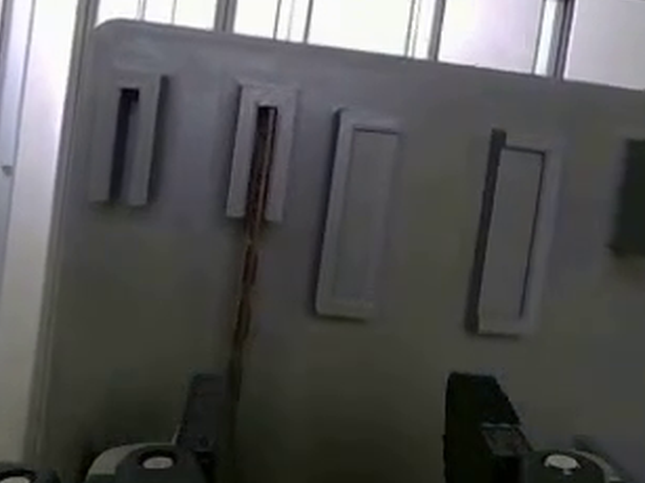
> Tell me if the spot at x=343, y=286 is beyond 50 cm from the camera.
no
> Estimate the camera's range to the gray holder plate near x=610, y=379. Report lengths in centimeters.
25.9 cm
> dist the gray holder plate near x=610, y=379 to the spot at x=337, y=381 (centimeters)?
8.3 cm
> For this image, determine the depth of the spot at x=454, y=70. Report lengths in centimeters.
23.7 cm
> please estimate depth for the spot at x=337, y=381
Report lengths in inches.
9.8 in
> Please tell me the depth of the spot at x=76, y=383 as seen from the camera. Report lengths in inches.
9.4 in
